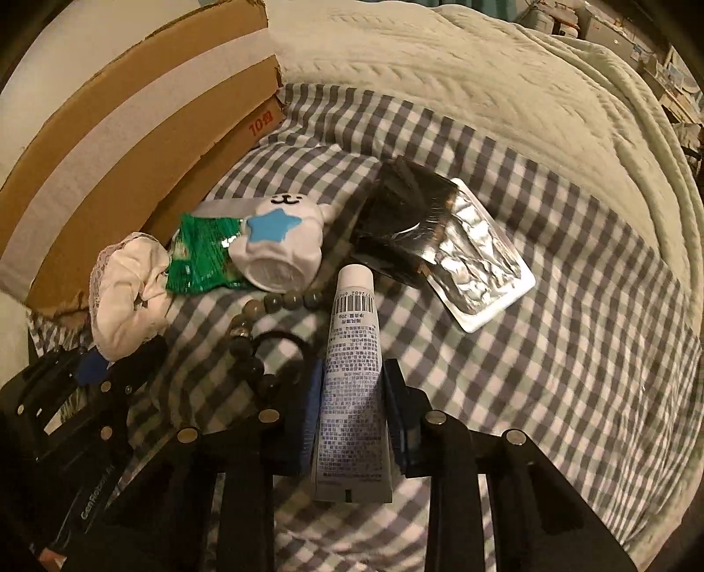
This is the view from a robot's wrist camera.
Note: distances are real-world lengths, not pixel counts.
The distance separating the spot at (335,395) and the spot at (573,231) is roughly 0.227 m.
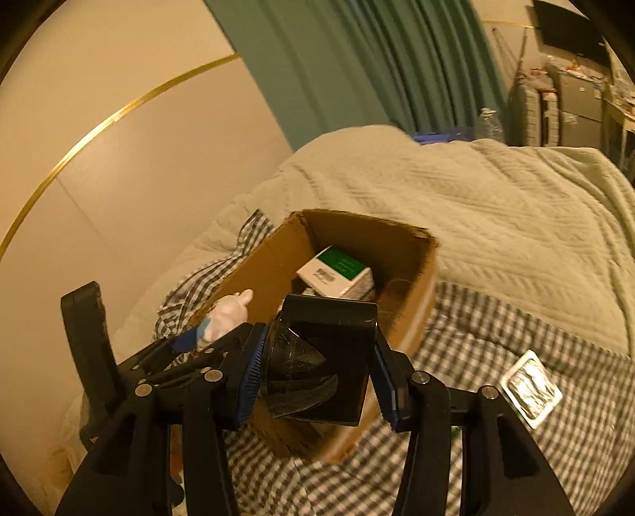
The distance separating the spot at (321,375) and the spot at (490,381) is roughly 0.286 m.
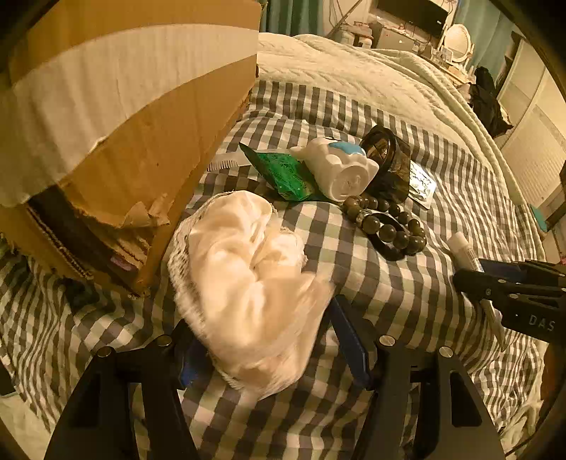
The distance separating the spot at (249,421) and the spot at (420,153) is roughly 0.325 m.
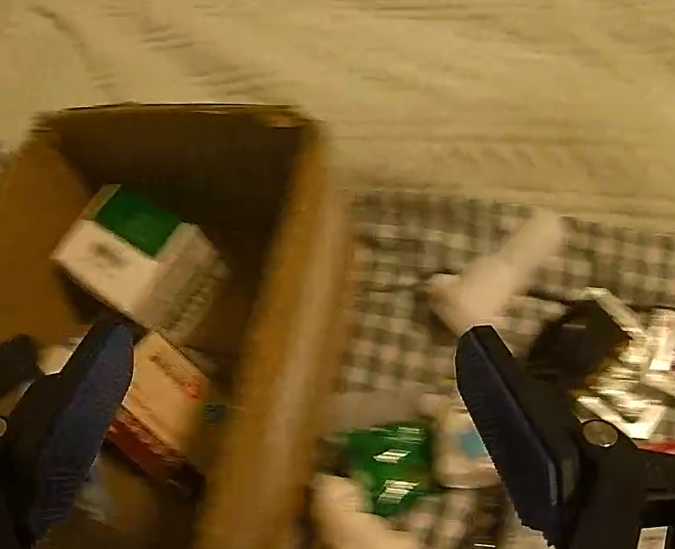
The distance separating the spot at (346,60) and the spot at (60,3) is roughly 0.415 m.
